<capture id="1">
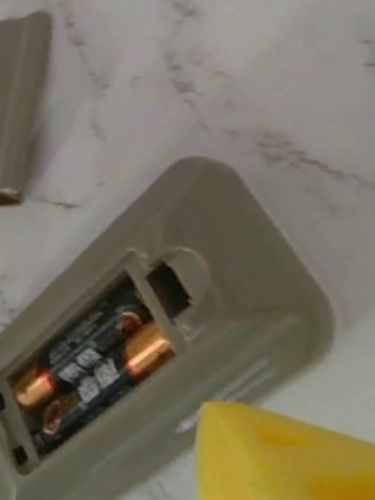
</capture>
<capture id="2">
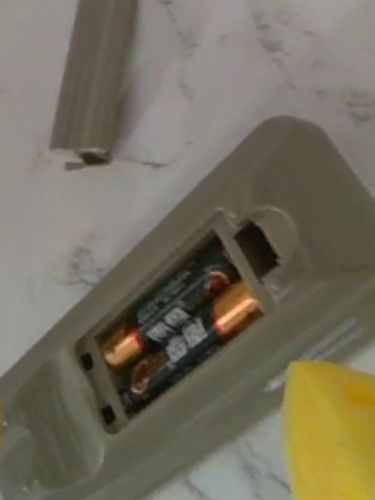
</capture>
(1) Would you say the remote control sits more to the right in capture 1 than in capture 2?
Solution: No
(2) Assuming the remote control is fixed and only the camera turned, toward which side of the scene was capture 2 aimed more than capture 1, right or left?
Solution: Left
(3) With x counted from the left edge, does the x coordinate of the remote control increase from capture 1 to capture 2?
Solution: Yes
